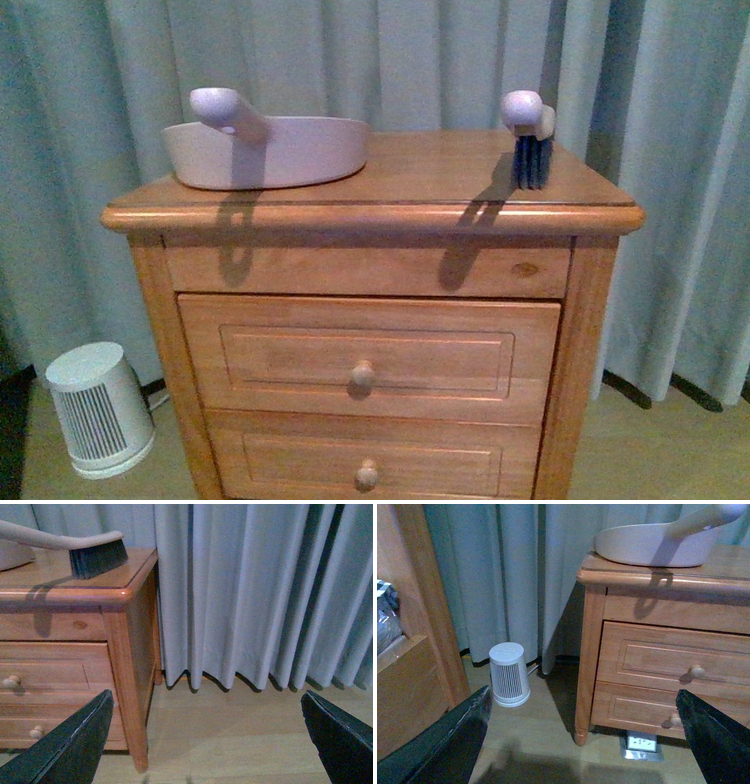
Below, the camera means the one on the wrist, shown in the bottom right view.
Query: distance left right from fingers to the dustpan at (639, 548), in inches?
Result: It comes to 4.7 in right.
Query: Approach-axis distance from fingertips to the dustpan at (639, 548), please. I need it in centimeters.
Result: About 34.0 cm.
